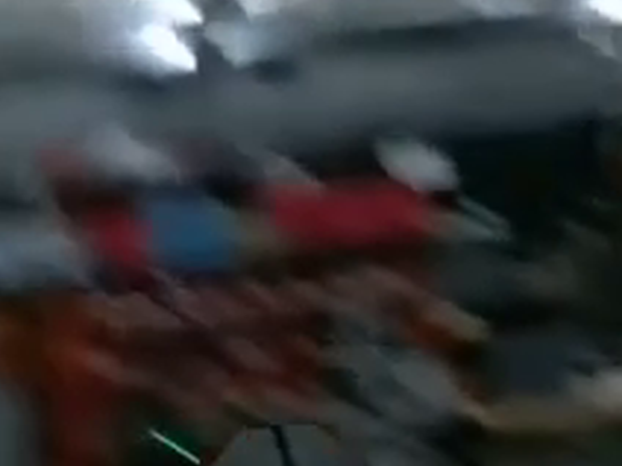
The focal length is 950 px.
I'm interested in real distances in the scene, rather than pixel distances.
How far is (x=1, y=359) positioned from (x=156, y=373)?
58.7 cm

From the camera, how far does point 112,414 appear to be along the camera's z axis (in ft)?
8.255

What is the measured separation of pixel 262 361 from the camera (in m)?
2.409

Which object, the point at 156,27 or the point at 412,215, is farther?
the point at 156,27

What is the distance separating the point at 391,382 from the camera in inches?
95.06

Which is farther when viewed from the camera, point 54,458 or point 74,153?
point 74,153

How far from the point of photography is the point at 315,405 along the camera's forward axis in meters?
2.403

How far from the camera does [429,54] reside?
4152 mm

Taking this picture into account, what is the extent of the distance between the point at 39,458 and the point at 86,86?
6.392 feet

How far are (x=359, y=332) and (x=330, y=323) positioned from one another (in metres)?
0.077

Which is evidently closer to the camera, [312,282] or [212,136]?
[312,282]

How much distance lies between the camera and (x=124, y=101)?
13.502 feet

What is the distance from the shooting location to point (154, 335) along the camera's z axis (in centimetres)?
246.7

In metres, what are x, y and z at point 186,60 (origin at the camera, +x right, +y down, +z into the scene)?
(-0.547, -0.736, 4.086)

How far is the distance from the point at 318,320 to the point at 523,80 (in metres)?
2.127

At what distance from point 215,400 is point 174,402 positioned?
0.116 metres

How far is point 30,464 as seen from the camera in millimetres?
2679

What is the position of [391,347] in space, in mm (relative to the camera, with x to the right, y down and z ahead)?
(194, 292, 2430)

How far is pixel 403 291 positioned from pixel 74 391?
3.099 ft

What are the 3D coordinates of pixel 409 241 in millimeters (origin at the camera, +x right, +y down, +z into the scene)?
(241, 27, 2495)

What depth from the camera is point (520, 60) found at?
4179mm
